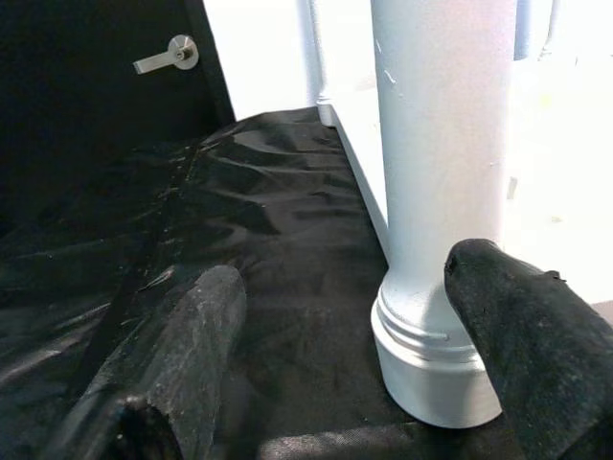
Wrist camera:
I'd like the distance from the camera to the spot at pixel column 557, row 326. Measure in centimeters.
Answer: 6.4 centimeters.
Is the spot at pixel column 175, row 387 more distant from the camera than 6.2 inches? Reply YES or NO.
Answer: NO.
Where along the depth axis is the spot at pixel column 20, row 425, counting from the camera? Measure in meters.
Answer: 0.215 meters.
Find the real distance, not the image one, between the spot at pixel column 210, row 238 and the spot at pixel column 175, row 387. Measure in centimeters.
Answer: 29.3 centimeters.
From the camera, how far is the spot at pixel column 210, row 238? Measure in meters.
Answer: 0.348 meters.
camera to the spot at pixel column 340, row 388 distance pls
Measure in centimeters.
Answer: 19.0 centimeters.
